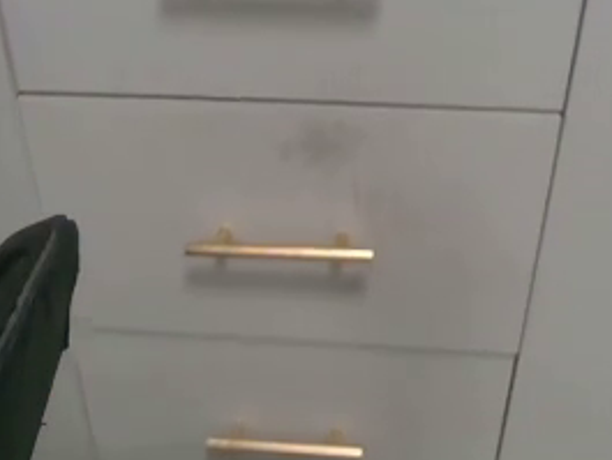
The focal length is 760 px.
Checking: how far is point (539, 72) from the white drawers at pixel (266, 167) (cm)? 21.7
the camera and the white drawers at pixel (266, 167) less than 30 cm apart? nope
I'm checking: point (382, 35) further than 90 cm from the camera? nope
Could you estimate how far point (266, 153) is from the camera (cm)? 59.4
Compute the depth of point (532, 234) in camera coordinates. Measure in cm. 62.0
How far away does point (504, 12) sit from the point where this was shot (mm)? 527
